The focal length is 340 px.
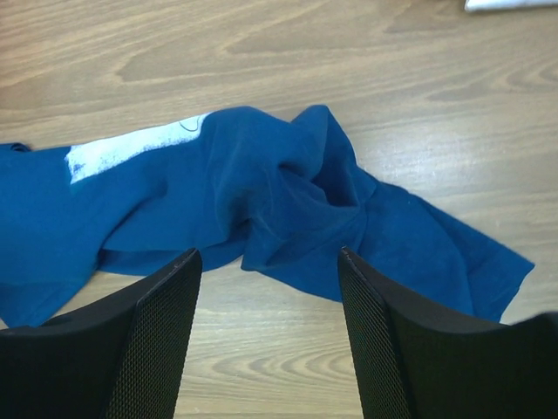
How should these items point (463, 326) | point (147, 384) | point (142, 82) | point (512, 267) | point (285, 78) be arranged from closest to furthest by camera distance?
point (463, 326)
point (147, 384)
point (512, 267)
point (285, 78)
point (142, 82)

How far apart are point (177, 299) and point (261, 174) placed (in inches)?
3.66

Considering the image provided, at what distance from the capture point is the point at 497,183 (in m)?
0.260

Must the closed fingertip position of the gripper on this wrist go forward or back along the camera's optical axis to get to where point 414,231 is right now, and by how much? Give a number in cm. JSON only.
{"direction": "forward", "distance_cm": 10.3}

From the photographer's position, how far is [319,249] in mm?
273

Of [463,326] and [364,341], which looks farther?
[364,341]

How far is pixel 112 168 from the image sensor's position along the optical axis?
0.301 meters

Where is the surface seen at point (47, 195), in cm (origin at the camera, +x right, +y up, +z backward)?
(-21.3, 1.5, -30.9)

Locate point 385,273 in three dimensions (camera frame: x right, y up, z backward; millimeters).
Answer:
(79, -47, -260)

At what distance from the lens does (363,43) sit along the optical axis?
27.4 centimetres

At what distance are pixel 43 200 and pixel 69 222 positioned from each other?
3.7 cm

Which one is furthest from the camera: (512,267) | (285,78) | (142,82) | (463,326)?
(142,82)

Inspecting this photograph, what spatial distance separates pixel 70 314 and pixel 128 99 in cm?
28.0

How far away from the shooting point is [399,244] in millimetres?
254

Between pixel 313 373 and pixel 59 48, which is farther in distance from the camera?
pixel 59 48

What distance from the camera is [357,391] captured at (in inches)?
11.30

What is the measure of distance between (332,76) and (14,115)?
0.316 m

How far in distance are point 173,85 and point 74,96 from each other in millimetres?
104

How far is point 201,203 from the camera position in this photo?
0.942 ft

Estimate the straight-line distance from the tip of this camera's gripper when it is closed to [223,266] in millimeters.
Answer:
165

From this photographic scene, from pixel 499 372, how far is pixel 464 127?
0.852ft

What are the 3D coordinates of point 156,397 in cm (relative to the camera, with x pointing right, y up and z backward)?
(-3.6, -5.4, -9.8)

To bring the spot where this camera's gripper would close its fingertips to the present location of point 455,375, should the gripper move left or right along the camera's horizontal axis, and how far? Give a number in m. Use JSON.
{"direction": "right", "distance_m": 0.034}

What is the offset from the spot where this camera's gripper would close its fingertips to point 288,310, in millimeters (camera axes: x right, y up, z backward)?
(12, -66, -147)

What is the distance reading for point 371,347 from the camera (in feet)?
0.320

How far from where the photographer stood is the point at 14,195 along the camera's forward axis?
30.6 centimetres

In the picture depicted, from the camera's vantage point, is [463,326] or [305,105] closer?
[463,326]
